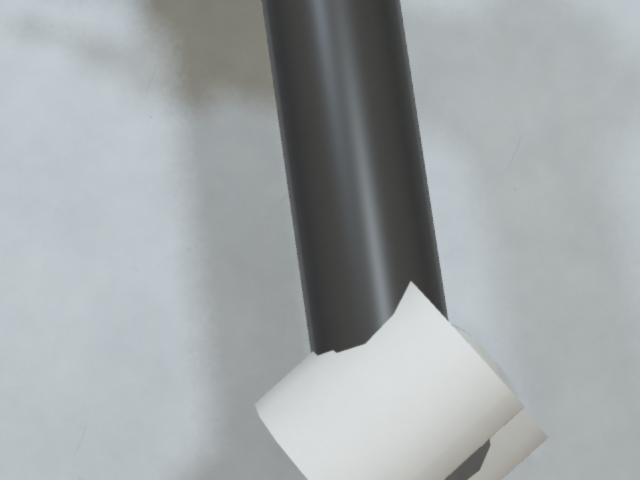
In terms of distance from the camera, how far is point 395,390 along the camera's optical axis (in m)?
0.659

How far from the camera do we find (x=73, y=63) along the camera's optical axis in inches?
41.20

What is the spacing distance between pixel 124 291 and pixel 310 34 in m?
0.401

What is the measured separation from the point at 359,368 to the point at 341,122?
0.108m

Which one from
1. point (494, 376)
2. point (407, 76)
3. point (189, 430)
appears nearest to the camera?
point (494, 376)

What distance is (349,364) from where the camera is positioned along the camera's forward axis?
2.200ft

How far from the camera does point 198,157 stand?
1048 millimetres

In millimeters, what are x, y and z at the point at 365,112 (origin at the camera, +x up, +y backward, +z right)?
(56, -685, 20)

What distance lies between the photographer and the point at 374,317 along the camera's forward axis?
674 mm

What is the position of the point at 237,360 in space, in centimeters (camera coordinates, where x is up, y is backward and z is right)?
(-8.1, -105.1, -5.5)

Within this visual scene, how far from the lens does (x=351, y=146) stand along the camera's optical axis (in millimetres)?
683

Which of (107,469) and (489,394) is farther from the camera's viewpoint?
(107,469)

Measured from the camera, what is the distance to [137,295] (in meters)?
1.050

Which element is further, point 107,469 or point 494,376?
point 107,469

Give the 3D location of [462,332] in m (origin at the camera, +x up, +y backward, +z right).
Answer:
(-0.060, -1.019, 0.093)

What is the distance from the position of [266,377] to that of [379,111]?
39.8 cm

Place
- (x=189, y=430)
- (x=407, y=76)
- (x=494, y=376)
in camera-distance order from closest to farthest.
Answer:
(x=494, y=376), (x=407, y=76), (x=189, y=430)

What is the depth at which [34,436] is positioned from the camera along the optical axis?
1053 millimetres

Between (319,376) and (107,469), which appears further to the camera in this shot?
(107,469)

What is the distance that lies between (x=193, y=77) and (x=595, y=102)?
0.270 meters

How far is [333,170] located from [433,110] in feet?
1.230

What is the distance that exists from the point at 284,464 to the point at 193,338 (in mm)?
105

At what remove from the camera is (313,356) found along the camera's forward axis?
2.273ft
